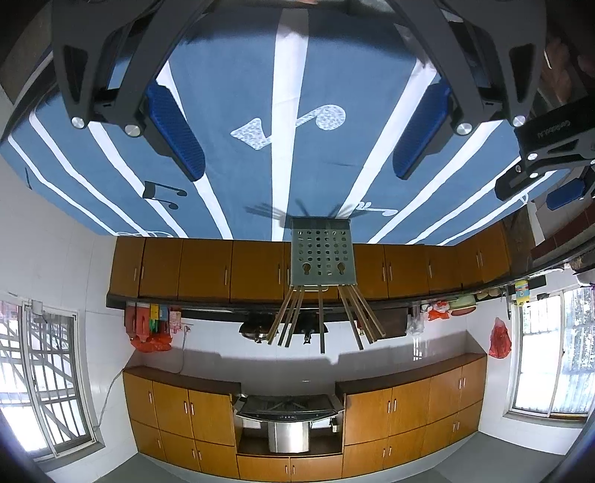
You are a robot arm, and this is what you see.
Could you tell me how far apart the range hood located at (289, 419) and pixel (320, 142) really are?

1.79 m.

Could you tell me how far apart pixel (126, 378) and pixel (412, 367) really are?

2.81 m.

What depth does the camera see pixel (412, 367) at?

1.87 m.

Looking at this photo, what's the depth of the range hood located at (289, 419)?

1.31 m.

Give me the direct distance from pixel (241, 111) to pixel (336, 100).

0.10 m.

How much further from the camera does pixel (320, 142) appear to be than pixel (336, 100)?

0.06 m.

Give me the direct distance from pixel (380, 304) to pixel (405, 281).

0.27 m.

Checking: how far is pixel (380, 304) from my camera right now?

1.52 m.

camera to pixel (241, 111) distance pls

0.21 m.

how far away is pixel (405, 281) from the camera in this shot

1.58 m.

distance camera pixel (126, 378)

1.37 m.

